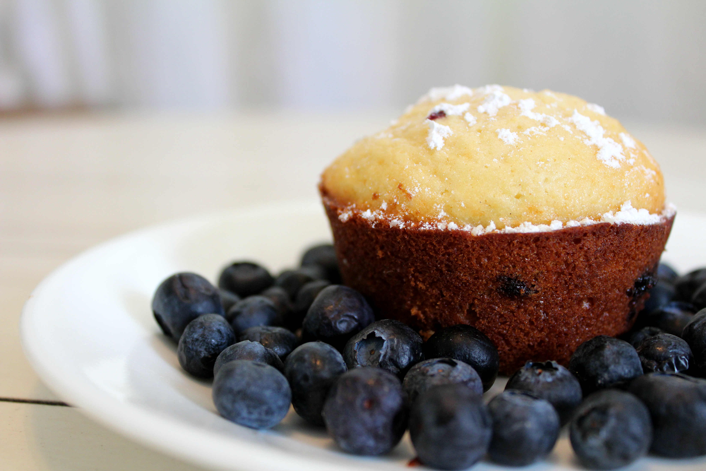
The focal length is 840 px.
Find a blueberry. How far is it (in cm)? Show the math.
Location: (366, 411)
Endpoints: (365, 454), (366, 366)
Apparent size = √((366 − 365)² + (454 − 366)²) = 88 px
Actual size ≈ 1.4 cm
Distance = focal length × actual size / apparent size = 840 × 1.4 / 88 = 13.4 cm
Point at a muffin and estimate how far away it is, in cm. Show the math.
Location: (500, 220)
Endpoints: (322, 198), (666, 237)
Apparent size = √((666 − 322)² + (237 − 198)²) = 346 px
Actual size ≈ 7.0 cm
Distance = focal length × actual size / apparent size = 840 × 7.0 / 346 = 17.0 cm
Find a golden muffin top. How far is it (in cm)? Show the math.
Location: (499, 164)
Endpoints: (324, 172), (657, 166)
Apparent size = √((657 − 324)² + (172 − 166)²) = 333 px
Actual size ≈ 6.7 cm
Distance = focal length × actual size / apparent size = 840 × 6.7 / 333 = 16.9 cm
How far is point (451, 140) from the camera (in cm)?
17.1
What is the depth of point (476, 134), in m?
0.171
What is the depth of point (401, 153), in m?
0.175
